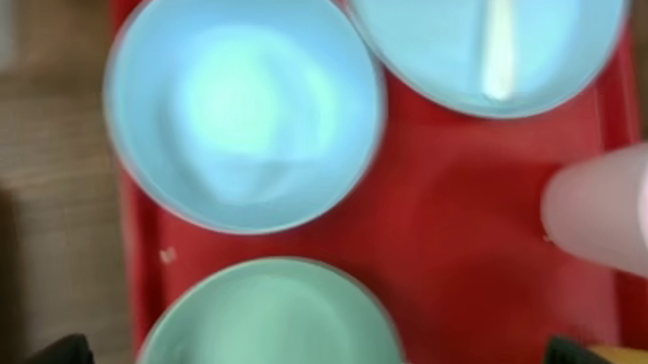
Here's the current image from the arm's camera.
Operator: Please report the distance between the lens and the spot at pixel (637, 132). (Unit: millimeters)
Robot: 318 millimeters
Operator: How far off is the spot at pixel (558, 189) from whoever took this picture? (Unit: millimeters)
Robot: 294 millimeters
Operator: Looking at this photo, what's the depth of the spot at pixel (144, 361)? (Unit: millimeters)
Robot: 211 millimeters
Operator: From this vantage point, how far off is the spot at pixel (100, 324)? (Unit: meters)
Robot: 0.255 meters
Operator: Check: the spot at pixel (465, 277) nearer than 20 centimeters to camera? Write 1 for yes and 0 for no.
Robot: 0
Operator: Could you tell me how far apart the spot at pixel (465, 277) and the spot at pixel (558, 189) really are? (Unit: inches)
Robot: 2.9 inches
